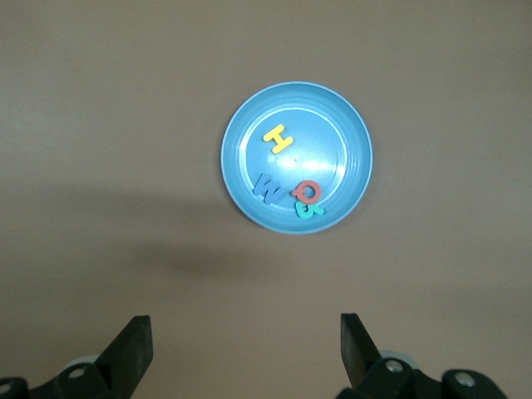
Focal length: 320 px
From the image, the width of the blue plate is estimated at 19.5cm.
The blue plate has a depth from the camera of 43.4cm.
